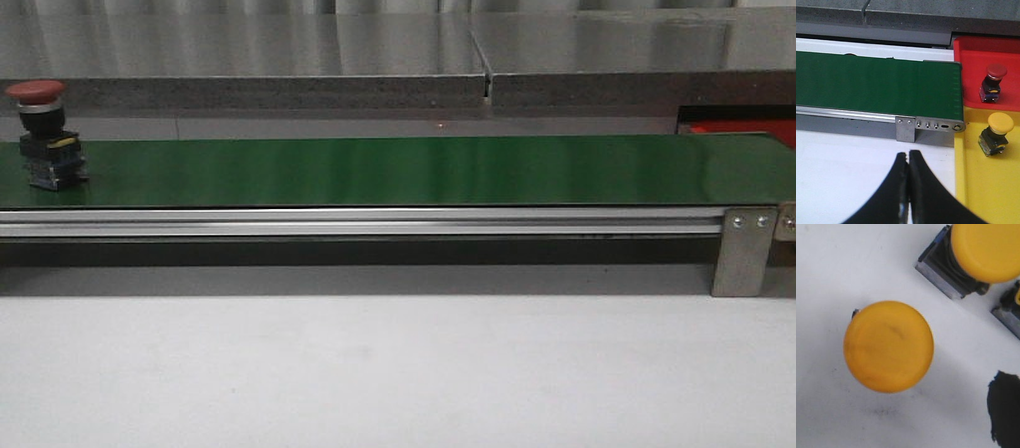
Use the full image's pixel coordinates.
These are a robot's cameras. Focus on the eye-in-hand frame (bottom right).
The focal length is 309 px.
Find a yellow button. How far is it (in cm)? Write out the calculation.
Pixel: (888, 346)
Edge pixels: (888, 300), (888, 392)
Size in the image = 392 − 300 = 92 px
Actual size ≈ 3.9 cm
Distance = focal length × actual size / size in the image = 309 × 3.9 / 92 = 13.1 cm
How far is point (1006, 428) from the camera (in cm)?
10.3
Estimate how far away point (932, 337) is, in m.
0.133
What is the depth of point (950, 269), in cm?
16.7
